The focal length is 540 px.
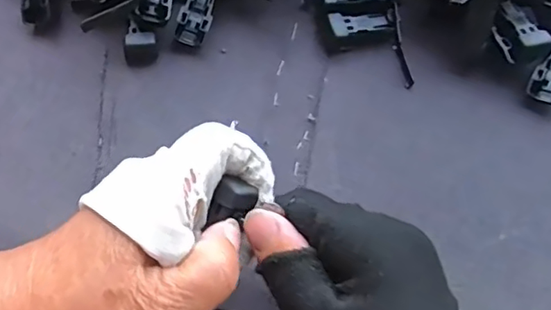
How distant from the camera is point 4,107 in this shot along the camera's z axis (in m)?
0.31

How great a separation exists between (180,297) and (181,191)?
4.0cm

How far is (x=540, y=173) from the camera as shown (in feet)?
1.10

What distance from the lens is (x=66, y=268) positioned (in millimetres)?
195

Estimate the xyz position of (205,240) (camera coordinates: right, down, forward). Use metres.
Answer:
(-0.028, 0.033, 0.214)

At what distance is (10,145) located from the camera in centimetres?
29.9

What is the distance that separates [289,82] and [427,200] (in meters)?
0.10

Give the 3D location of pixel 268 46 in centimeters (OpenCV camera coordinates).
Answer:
(-0.5, -6.9, 34.5)

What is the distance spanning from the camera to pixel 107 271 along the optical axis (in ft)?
0.63

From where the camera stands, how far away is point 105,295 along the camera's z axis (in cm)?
19.2

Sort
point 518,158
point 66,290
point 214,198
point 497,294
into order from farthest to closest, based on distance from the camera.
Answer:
point 518,158, point 497,294, point 214,198, point 66,290

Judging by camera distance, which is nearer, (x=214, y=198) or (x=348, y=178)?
(x=214, y=198)

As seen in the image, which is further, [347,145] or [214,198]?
[347,145]

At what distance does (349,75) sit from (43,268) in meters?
0.22

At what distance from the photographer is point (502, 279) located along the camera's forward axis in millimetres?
306

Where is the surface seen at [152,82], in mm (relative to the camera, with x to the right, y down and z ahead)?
(-77, -45, 327)

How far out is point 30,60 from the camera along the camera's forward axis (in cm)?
32.1

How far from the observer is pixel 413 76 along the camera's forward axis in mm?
345

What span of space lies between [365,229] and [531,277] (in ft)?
0.45

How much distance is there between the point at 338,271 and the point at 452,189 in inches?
5.13

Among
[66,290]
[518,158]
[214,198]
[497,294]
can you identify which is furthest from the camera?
[518,158]

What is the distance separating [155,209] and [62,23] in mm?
189

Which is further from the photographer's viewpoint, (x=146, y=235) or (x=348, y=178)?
(x=348, y=178)
